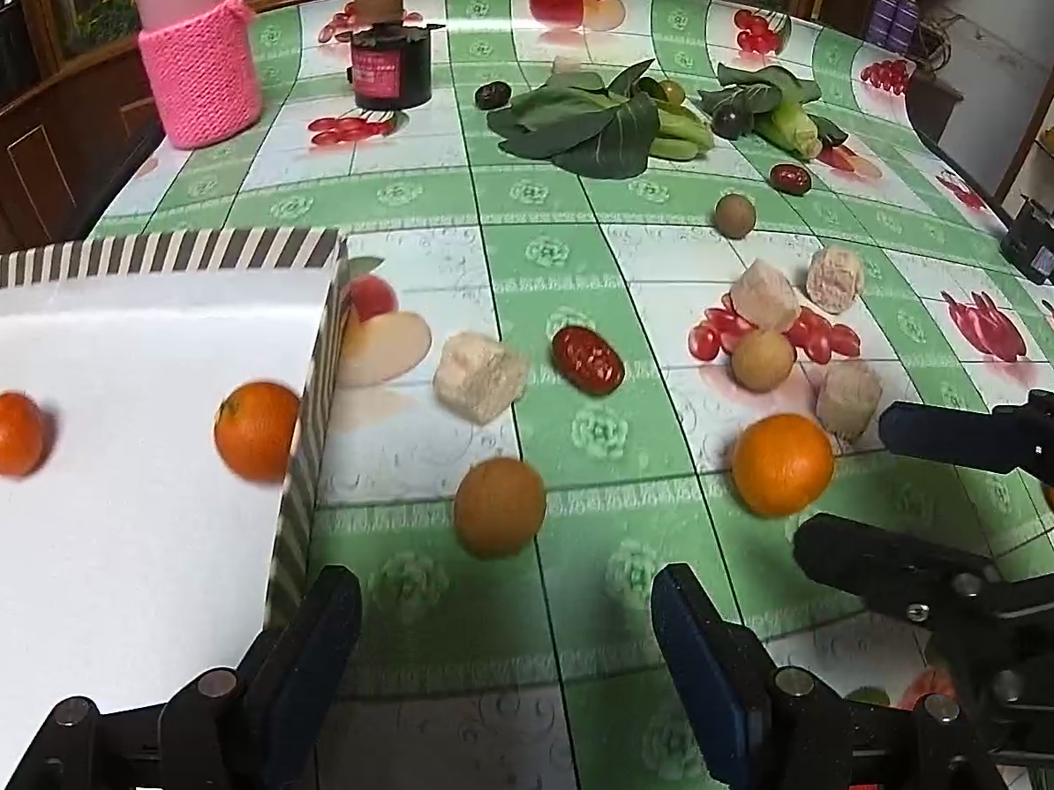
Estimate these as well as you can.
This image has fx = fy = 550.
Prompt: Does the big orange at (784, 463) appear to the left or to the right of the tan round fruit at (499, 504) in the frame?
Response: right

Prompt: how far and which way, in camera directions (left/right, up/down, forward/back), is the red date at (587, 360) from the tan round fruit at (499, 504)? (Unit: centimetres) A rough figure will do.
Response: right 3 centimetres / up 4 centimetres / forward 4 centimetres

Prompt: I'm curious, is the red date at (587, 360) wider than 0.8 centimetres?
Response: yes

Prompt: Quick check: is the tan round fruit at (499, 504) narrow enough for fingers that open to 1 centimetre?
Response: no

